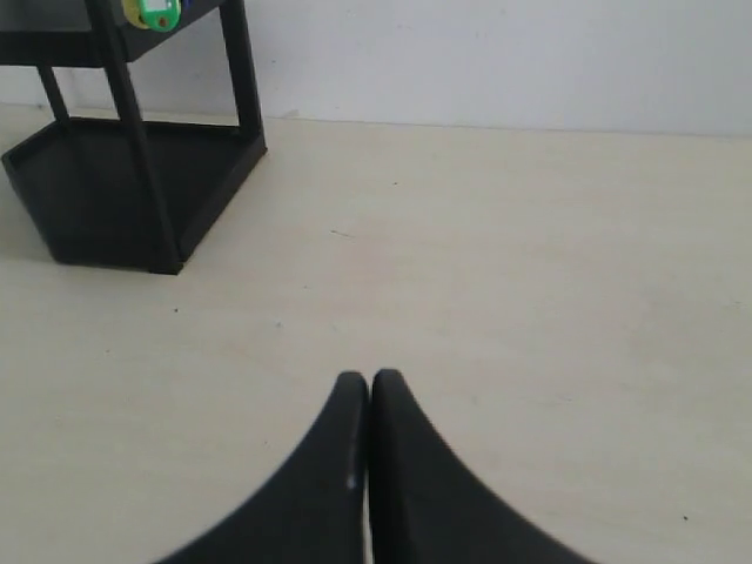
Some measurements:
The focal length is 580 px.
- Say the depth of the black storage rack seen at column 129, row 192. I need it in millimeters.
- 535 mm
